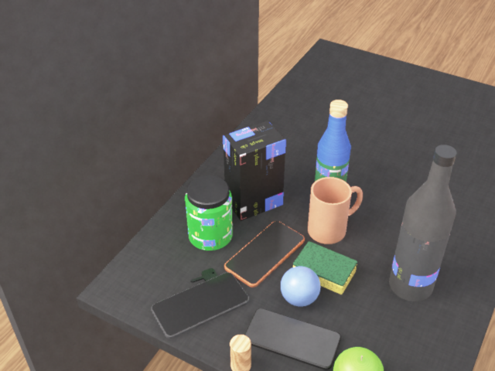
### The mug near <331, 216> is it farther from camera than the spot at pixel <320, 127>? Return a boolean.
False

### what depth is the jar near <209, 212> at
113.5 cm.

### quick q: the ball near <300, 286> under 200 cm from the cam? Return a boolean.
True

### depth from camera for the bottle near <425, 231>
100.7 cm.

